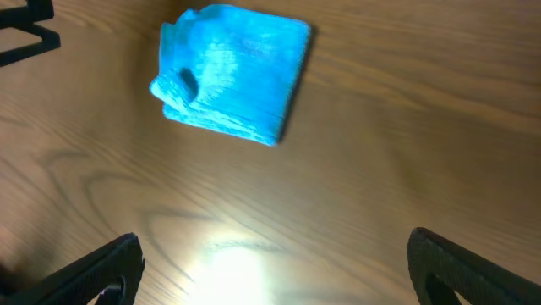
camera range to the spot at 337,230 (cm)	27
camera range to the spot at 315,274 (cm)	27
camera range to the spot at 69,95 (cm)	42
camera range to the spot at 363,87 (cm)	29
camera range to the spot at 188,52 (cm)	30
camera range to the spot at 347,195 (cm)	27
